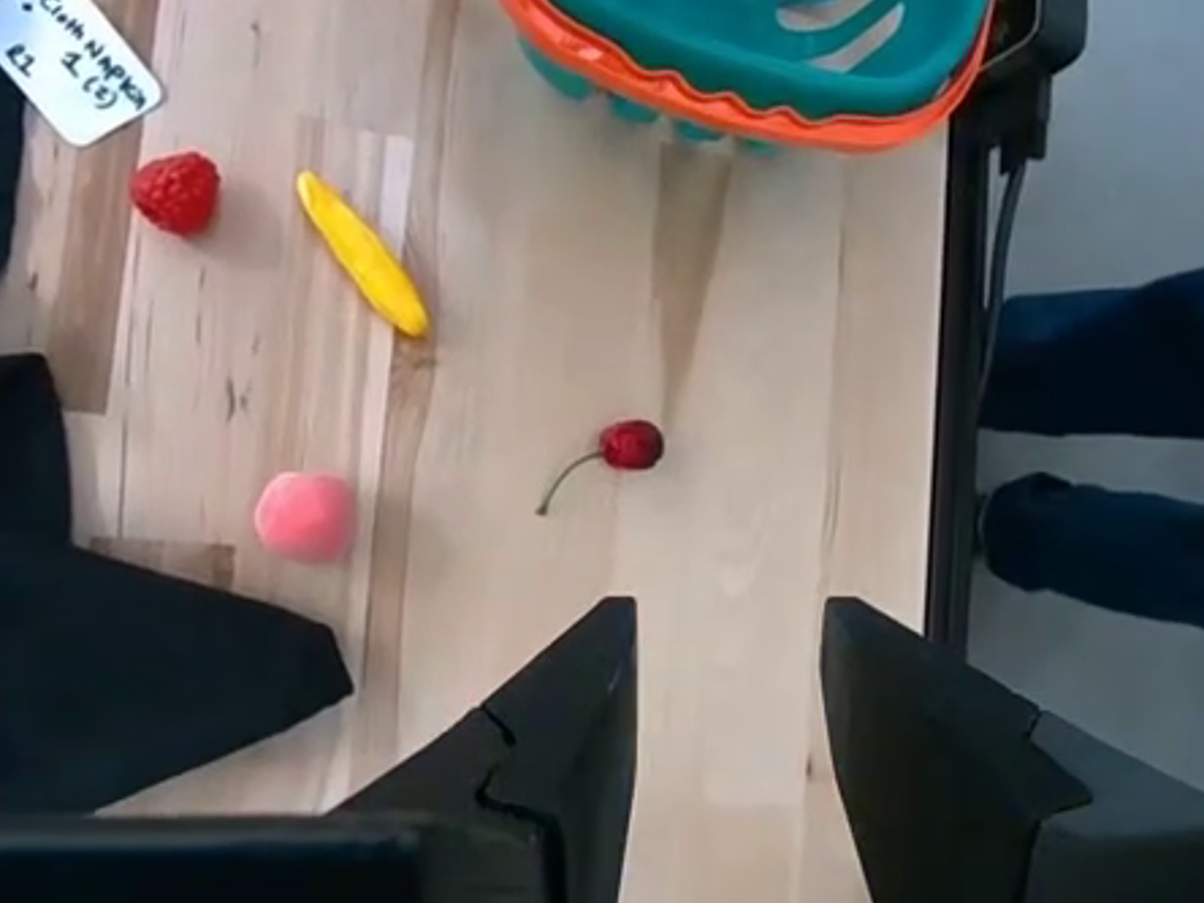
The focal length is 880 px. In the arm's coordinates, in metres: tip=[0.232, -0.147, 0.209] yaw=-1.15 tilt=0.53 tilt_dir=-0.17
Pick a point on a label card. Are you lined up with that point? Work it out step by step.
Label card: at (71, 58)
Spot straight below the gripper: (506, 591)
Gap right in the image ≈ -0.146 m
Gap up in the image ≈ 0.177 m
Image right, in the arm's axes = (cos(yaw), sin(yaw)) = (cos(-1.15), sin(-1.15)) = (0.408, -0.913)
Image up, in the arm's axes = (-sin(yaw), cos(yaw)) = (0.913, 0.408)
Move = gap right · image right + gap up · image up = -0.146 · (0.408, -0.913) + 0.177 · (0.913, 0.408) = (0.102, 0.206) m
Target = tip + move = (0.232, -0.147) + (0.102, 0.206) = (0.334, 0.059) m
Distance to move = √(0.102² + 0.206²) = 0.230 m
Lined up (within 0.02 m)? 0.230 ≥ 0.02, so no
